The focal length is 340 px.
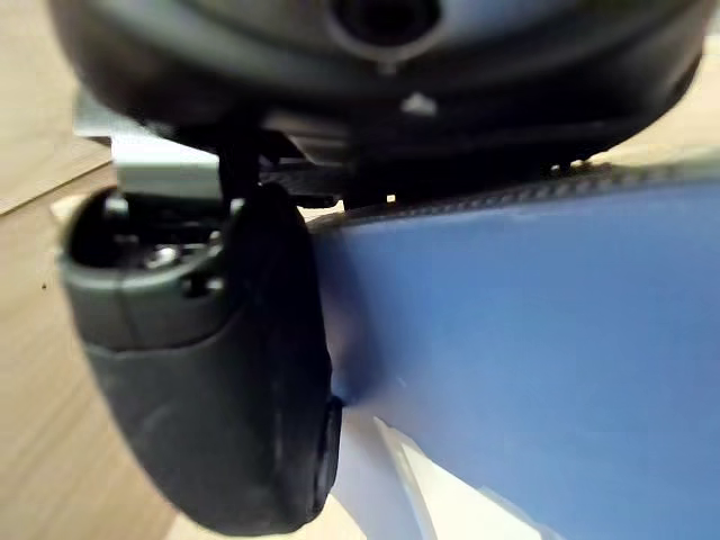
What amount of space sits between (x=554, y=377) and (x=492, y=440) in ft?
0.073

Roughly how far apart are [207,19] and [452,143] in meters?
0.037

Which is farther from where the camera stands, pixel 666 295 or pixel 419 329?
pixel 419 329

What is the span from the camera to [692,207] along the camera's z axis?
0.033 m

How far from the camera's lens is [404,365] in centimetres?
7.2

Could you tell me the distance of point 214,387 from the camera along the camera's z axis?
0.051m

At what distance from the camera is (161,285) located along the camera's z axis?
0.144 feet

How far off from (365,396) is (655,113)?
80 millimetres

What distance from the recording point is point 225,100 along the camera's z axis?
0.147ft

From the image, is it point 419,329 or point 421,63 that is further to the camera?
point 419,329

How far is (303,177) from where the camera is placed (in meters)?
0.070

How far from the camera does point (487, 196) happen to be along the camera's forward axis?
5.1cm

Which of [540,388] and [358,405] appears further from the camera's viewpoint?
[358,405]

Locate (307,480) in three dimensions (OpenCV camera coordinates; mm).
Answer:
(-13, 44, 73)

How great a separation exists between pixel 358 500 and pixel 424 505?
1.50 inches

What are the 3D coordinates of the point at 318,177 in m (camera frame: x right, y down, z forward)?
(-0.010, -0.021, 0.071)

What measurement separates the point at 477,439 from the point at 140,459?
61 mm

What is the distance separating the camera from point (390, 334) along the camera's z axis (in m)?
0.071

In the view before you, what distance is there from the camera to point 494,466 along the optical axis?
69 mm

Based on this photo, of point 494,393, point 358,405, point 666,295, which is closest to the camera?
point 666,295

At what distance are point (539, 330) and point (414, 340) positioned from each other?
2.4cm

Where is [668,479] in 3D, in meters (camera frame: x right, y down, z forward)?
(0.043, 0.029, 0.047)

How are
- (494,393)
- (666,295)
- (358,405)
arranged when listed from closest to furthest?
(666,295) < (494,393) < (358,405)
